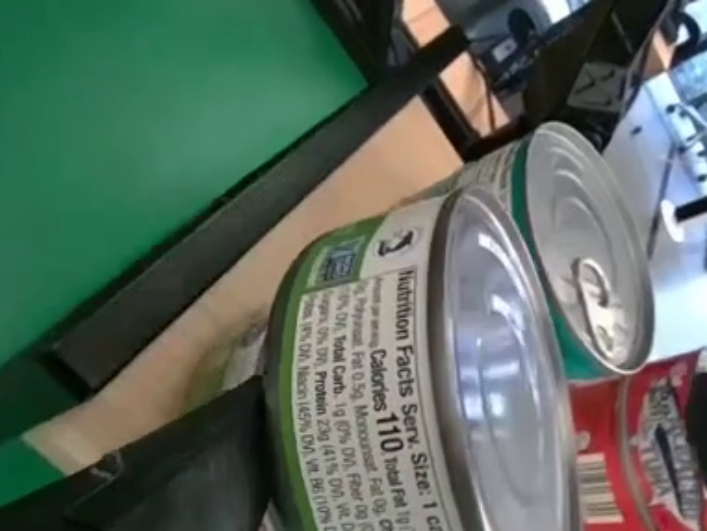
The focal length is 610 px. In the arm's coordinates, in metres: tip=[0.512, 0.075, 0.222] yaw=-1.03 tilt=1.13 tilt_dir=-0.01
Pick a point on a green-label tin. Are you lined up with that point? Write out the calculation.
Green-label tin: pixel (407, 437)
Where the gripper would land if lowered vertically: (501, 407)
Gap right in the image ≈ -0.023 m
Gap up in the image ≈ -0.011 m
Image right, in the arm's axes = (cos(yaw), sin(yaw)) = (cos(-1.03), sin(-1.03)) = (0.515, -0.857)
Image up, in the arm's axes = (-sin(yaw), cos(yaw)) = (0.857, 0.515)
Move = gap right × image right + gap up × image up = -0.023 × (0.515, -0.857) + (-0.011) × (0.857, 0.515) = (-0.021, 0.014) m
New position = tip + move = (0.512, 0.075) + (-0.021, 0.014) = (0.491, 0.089) m
Length of the move = √((-0.021)² + 0.014²) = 0.025 m
Lined up (within 0.02 m)? 0.025 ≥ 0.02, so no
